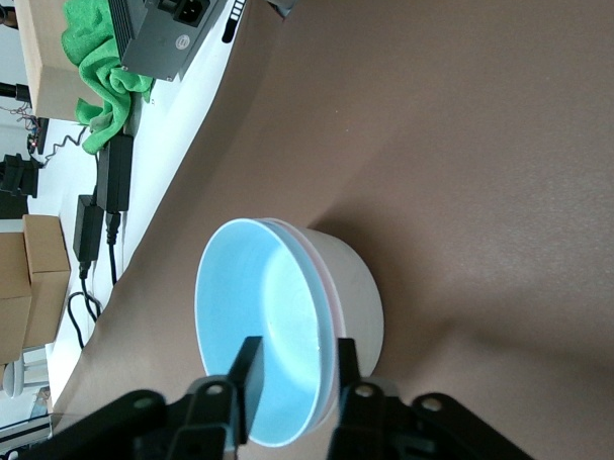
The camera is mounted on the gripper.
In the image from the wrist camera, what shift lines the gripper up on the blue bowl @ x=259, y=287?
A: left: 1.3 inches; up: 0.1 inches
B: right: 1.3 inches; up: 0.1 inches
A

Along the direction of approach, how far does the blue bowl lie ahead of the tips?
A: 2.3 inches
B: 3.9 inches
B

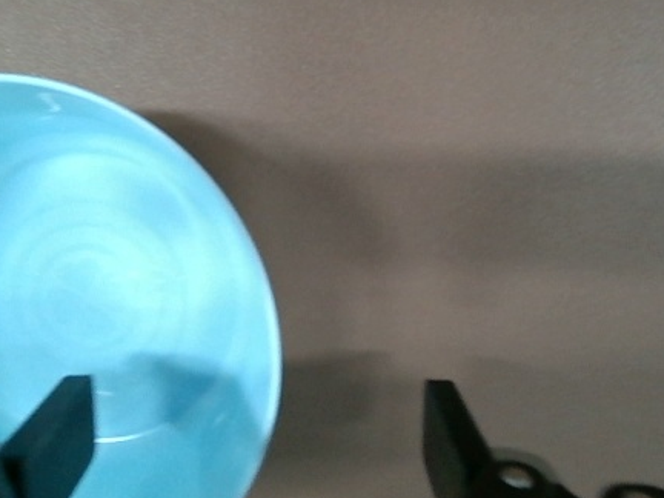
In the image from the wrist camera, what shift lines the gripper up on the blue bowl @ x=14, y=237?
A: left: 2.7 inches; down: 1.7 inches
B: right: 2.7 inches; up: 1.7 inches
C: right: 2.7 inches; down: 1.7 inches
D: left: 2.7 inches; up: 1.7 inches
D

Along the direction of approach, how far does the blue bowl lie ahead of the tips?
0.2 inches.

